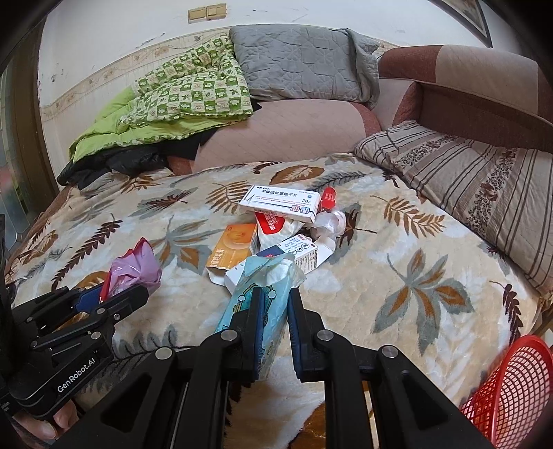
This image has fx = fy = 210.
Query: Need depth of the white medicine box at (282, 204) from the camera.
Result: About 11.8 inches
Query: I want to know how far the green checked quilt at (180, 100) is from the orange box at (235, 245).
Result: About 21.9 inches
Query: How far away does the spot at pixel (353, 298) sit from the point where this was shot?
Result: About 8.7 inches
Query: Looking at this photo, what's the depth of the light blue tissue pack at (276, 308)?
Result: About 4.3 inches
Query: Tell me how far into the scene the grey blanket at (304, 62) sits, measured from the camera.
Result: About 23.2 inches
